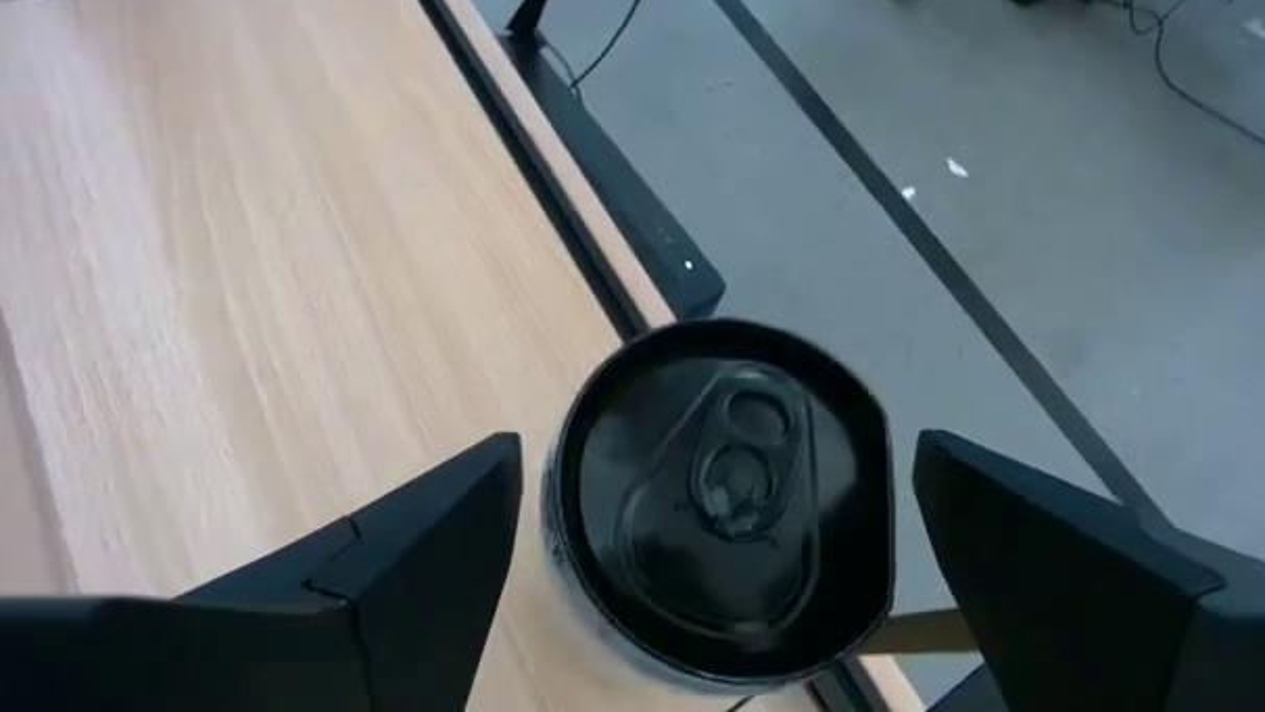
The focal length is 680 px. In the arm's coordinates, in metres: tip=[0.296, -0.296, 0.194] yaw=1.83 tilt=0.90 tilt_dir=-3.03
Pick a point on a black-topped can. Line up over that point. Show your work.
Black-topped can: at (719, 497)
Where the gripper would land: (727, 454)
Gap right in the picture ≈ -0.002 m
Gap up in the picture ≈ -0.008 m
Picture right, in the arm's axes = (cos(yaw), sin(yaw)) = (cos(1.83), sin(1.83)) = (-0.256, 0.967)
Picture up, in the arm's axes = (-sin(yaw), cos(yaw)) = (-0.967, -0.256)
Move = gap right · picture right + gap up · picture up = -0.002 · (-0.256, 0.967) + (-0.008) · (-0.967, -0.256) = (0.008, 0.000) m
Goal = tip + move = (0.296, -0.296) + (0.008, 0.000) = (0.304, -0.296) m
Length of the move = √(0.008² + 0.000²) = 0.008 m
Lined up already (within 0.02 m)? 0.008 < 0.02, so yes
